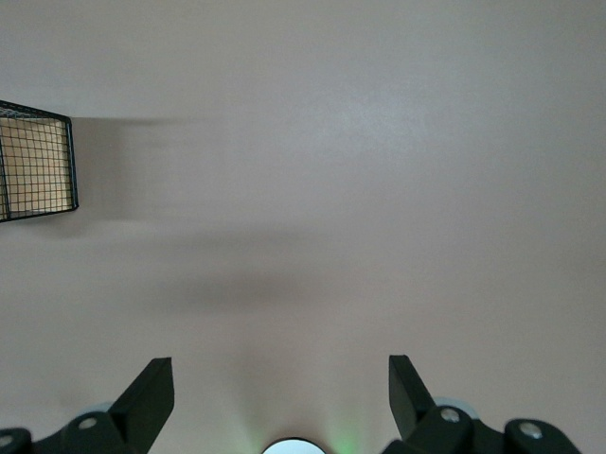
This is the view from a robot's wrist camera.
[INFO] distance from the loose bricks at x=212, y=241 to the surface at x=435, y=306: Not in this picture
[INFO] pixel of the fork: Not in view
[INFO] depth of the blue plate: Not in frame
